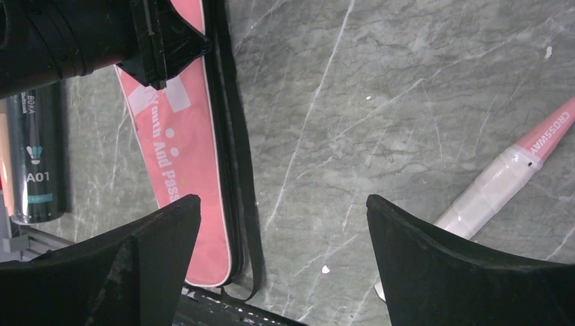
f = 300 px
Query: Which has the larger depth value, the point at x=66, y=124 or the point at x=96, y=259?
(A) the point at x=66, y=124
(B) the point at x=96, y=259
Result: (A)
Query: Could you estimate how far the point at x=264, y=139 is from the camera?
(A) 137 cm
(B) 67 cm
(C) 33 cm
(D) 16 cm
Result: (C)
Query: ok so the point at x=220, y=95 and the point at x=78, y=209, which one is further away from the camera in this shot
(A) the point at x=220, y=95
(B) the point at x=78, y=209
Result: (B)
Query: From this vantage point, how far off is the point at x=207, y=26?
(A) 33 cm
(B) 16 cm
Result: (A)
